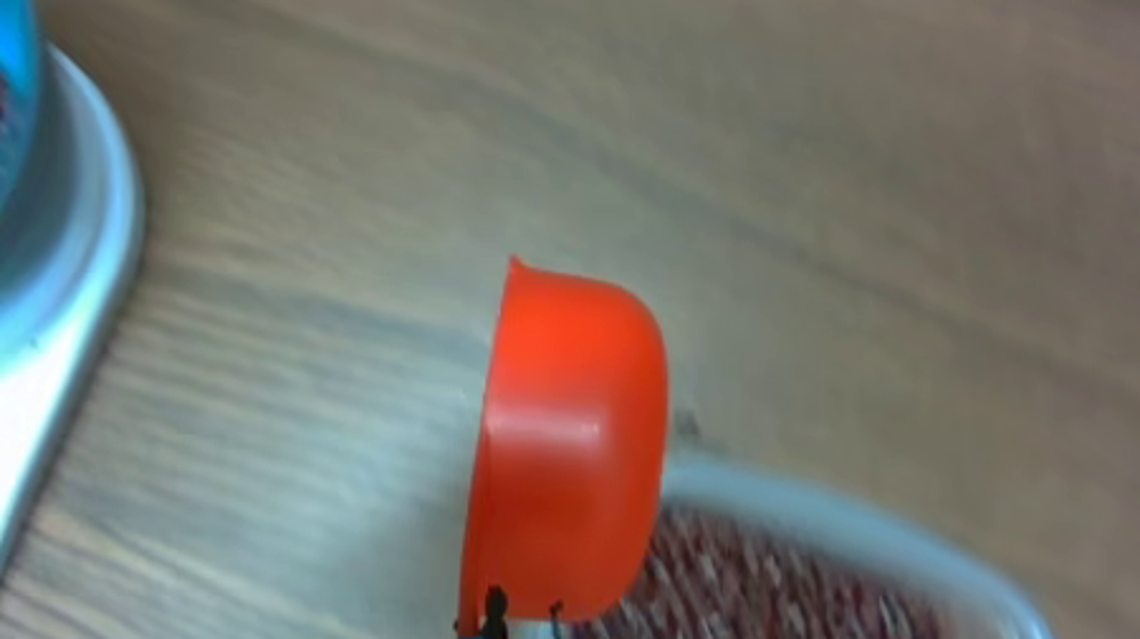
(1) What distance separates the orange scoop at (577, 395) from the camera?
Solution: 0.121 m.
(2) How long is the orange scoop at (577, 395) please?
Solution: 0.054 m.
